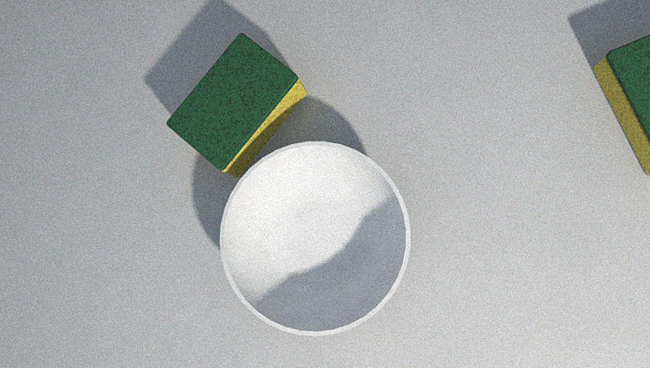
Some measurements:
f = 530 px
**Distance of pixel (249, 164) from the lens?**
42.4 centimeters

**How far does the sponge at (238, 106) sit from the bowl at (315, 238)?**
11.5 centimeters

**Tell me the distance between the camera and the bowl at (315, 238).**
40.3 centimeters

